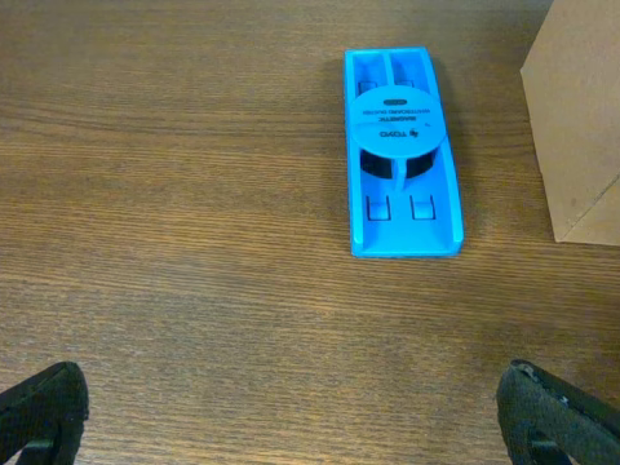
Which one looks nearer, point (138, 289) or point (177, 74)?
point (138, 289)

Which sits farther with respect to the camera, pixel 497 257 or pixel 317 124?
pixel 317 124

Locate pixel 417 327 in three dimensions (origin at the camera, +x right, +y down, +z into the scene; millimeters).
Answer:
(50, 44, 197)

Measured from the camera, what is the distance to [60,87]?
0.296 m

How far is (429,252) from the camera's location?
207mm

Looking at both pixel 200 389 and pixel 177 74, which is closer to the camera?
pixel 200 389

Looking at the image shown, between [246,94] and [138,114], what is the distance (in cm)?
7.3

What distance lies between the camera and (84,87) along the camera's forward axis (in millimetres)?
295

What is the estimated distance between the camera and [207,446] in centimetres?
17.4

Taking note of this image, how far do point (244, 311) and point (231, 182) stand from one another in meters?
0.080

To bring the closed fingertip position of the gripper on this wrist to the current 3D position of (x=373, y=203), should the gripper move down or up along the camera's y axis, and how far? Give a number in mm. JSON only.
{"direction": "up", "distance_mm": 49}

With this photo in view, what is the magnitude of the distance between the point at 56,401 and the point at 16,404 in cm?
1.2

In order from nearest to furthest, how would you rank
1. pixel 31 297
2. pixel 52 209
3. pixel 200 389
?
pixel 200 389 < pixel 31 297 < pixel 52 209

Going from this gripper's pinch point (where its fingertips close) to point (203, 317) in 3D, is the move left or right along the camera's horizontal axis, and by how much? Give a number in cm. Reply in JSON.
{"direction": "left", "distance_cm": 4.8}

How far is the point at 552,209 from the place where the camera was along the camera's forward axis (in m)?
0.220

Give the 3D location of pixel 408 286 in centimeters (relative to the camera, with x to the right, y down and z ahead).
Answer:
(4.8, 2.6, 20.7)

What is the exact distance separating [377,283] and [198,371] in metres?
0.095

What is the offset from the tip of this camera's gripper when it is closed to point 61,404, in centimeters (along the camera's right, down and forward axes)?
(-4.7, 0.1, -1.1)

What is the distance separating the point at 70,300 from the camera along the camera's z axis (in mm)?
210

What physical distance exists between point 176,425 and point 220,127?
0.577ft

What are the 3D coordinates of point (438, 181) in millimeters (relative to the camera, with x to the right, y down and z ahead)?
(66, -26, 217)

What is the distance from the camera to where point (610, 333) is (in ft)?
0.629

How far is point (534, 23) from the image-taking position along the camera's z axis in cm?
30.8

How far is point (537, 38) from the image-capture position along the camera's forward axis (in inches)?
10.02

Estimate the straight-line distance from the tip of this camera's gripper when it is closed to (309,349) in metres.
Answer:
0.100

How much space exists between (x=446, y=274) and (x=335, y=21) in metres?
0.219

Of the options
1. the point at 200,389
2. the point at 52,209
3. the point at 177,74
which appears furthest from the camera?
the point at 177,74
